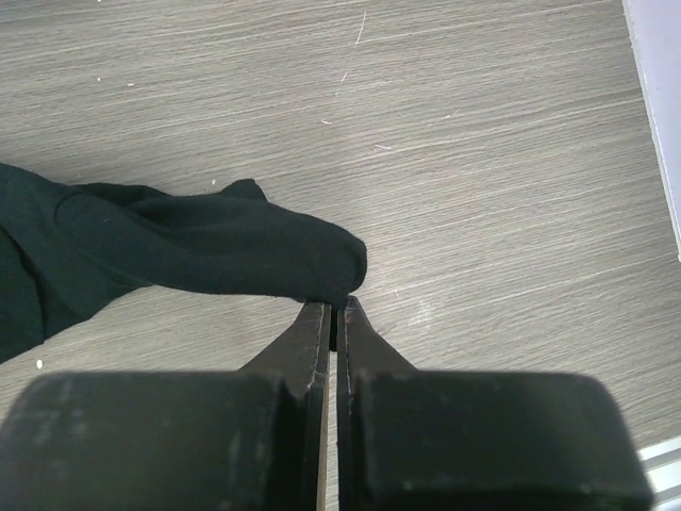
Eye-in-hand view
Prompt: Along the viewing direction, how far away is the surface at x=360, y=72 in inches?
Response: 12.7 inches

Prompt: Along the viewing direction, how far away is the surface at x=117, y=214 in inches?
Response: 10.4 inches

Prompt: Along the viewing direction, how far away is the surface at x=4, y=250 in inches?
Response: 10.4 inches

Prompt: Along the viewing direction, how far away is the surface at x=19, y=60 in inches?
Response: 11.3 inches

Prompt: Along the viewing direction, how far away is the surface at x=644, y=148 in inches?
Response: 14.1 inches

